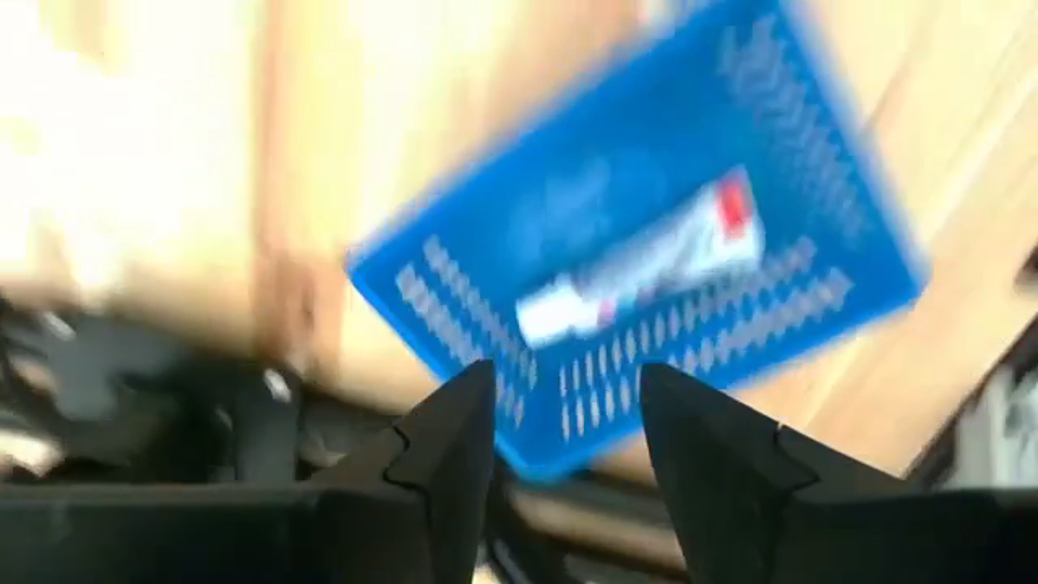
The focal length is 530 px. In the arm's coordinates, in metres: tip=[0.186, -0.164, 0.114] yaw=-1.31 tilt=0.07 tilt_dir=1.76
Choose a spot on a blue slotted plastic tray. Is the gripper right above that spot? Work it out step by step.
Blue slotted plastic tray: pixel (568, 203)
Going straight down, the gripper lands at: (567, 247)
Error right in the picture: about 0.000 m
Error up in the picture: about 0.019 m
Picture right, in the arm's axes = (cos(yaw), sin(yaw)) = (cos(-1.31), sin(-1.31)) = (0.258, -0.966)
Picture up, in the arm's axes = (-sin(yaw), cos(yaw)) = (0.966, 0.258)
Move = error right * picture right + error up * picture up = 0.000 * (0.258, -0.966) + 0.019 * (0.966, 0.258) = (0.018, 0.005) m
Goal = tip + move = (0.186, -0.164) + (0.018, 0.005) = (0.204, -0.159) m
Distance to move = sqrt(0.018^2 + 0.005^2) = 0.019 m
Lined up (within 0.02 m)? 0.019 < 0.02, so yes
